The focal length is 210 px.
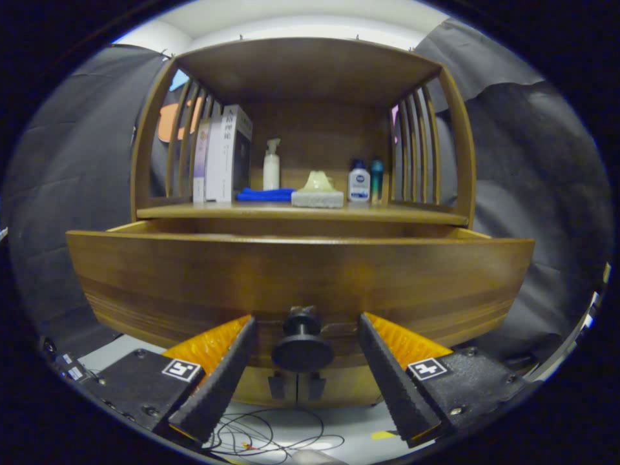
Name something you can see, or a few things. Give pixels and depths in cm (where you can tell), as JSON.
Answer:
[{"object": "folded blue cloth", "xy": [266, 194], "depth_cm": 44.5}, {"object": "bench", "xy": [407, 213]}, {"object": "drawer", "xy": [181, 284], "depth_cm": 13.3}, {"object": "white pump bottle", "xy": [272, 166], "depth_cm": 52.9}, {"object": "pale floor", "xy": [108, 352]}, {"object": "small white bottle", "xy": [359, 183], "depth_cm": 55.6}]

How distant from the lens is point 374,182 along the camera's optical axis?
57.4cm

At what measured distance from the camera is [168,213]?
0.25 metres

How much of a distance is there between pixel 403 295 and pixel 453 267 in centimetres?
5.2

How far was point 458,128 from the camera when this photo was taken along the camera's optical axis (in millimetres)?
242

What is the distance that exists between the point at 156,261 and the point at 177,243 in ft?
0.10

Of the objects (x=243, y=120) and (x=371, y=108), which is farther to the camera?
(x=371, y=108)

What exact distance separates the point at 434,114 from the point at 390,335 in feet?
1.51

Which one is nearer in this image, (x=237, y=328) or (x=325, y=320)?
(x=237, y=328)

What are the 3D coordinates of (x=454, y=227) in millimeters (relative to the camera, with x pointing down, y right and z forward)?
(-11, 233, 277)

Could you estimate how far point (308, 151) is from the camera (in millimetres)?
566

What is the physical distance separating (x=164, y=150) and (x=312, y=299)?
1.17 metres

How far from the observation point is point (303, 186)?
58.9 centimetres

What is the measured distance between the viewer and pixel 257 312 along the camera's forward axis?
140 mm

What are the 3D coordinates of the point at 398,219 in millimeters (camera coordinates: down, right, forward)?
(-20, 117, 256)

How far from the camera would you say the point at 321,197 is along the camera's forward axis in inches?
10.60

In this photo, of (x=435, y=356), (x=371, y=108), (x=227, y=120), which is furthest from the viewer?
(x=371, y=108)

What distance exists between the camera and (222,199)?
427mm
